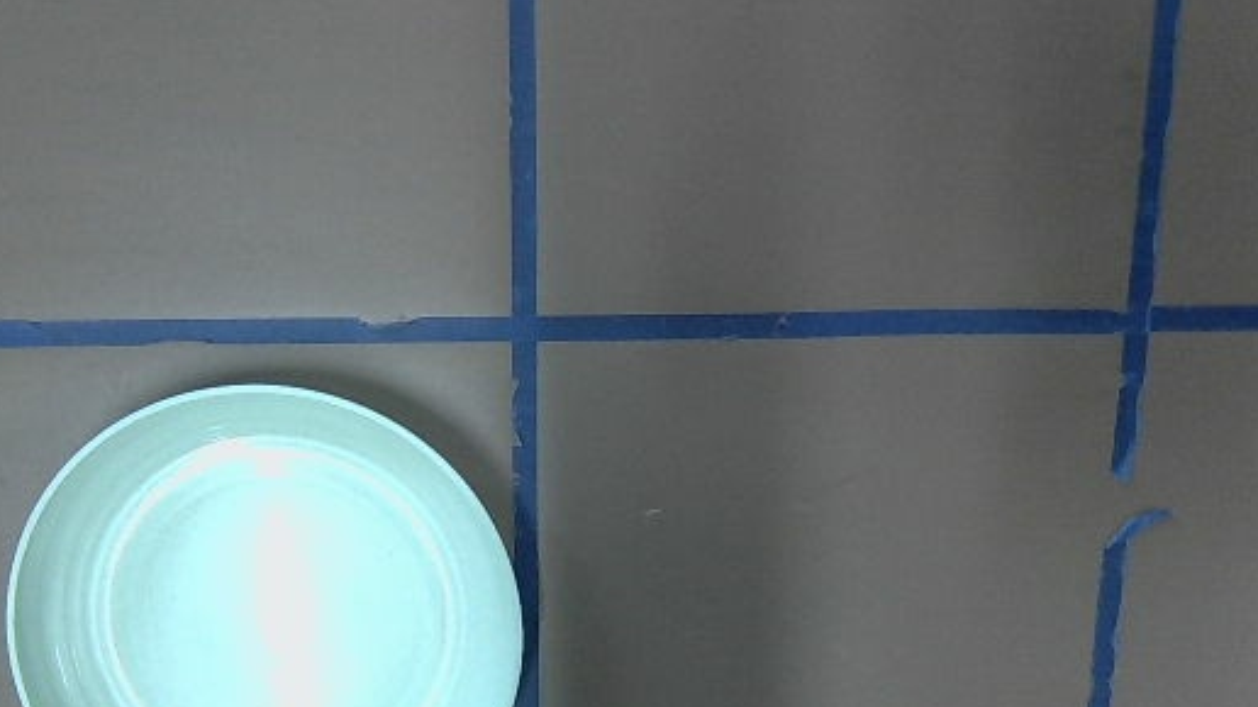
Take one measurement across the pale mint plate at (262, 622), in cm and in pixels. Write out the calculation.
True size: about 19.8 cm
Edges: (11, 577), (519, 671)
Size in pixels = sqrt((519 - 11)^2 + (671 - 577)^2) = 517 px
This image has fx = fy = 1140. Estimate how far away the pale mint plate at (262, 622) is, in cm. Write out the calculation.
Distance = focal length * true size / size in pixels = 1140 * 19.8 / 517 = 43.7 cm
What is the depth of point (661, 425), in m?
0.450
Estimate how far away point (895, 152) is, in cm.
43.1
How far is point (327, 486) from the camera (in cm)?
44.6
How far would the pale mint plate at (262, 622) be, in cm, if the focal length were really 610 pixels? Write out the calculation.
Distance = focal length * true size / size in pixels = 610 * 19.8 / 517 = 23.4 cm
